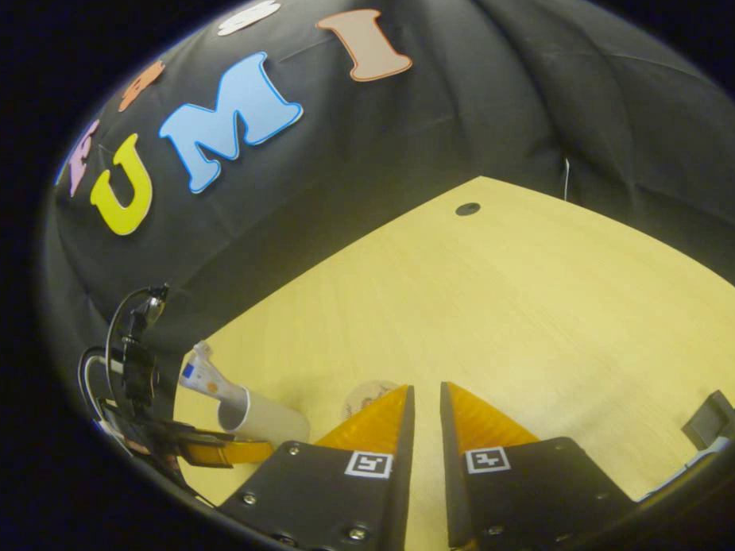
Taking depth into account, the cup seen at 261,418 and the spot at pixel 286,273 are 488 millimeters apart.
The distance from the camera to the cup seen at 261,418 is 211 millimeters.
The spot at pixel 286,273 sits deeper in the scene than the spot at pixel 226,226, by 104 millimeters.
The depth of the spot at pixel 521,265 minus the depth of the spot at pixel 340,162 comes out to -229 millimeters.
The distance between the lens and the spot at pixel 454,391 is 121 millimeters.
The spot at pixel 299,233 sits 604 millimeters from the camera.
